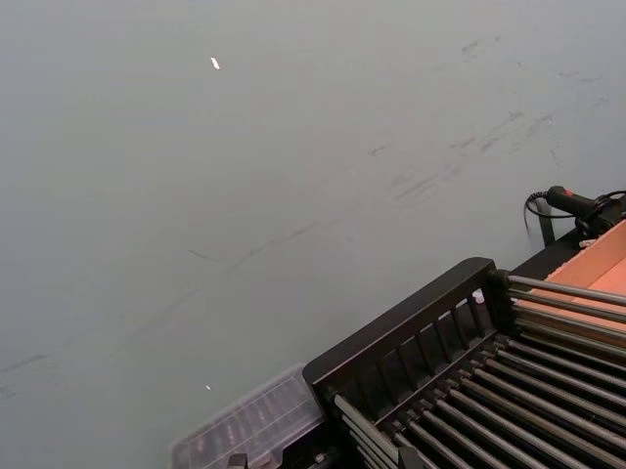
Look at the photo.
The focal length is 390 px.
Question: Point (537, 234) — depth? Reply in plain English.
Answer: Its depth is about 62.0 cm.

Question: Give me the range from the camera to point (520, 203). Reply in plain English.
Answer: Depth: 59.2 cm.

Question: Is it point (519, 73) or point (263, 24) that's closer to the camera? Reply in plain English.
Answer: Should be point (263, 24).

Question: Is point (294, 239) more distant from the camera than 30 cm? Yes or no?
Answer: yes

Question: Give the depth of point (334, 193) relative to the camera. Reply in plain English.
Answer: That's 46.3 cm.

Question: How far off is point (537, 234) from point (519, 73)? Reply in plain English.
Answer: Somewhere around 25.2 cm.

Question: Along the viewing direction, how far away is point (607, 38)? Reply in plain English.
Answer: Maybe 56.9 cm.

